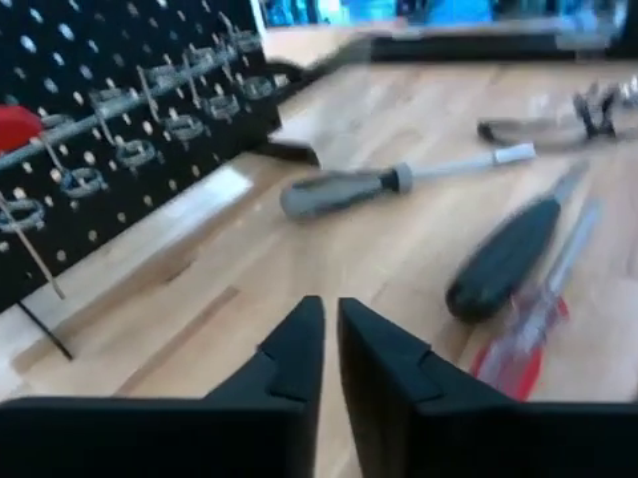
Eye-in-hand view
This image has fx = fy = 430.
**Give me the range from the camera to point [133, 124].**
309 millimeters

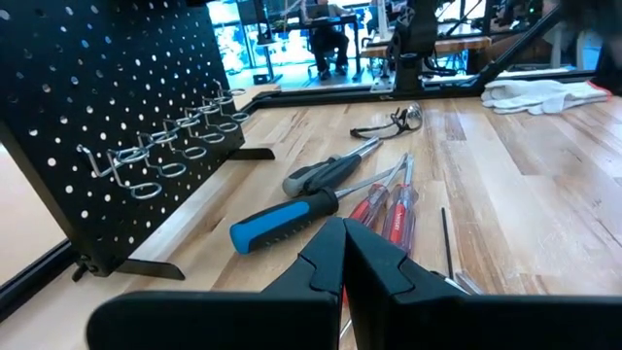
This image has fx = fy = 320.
**Give me the range from the camera to point [437, 180].**
410 millimeters

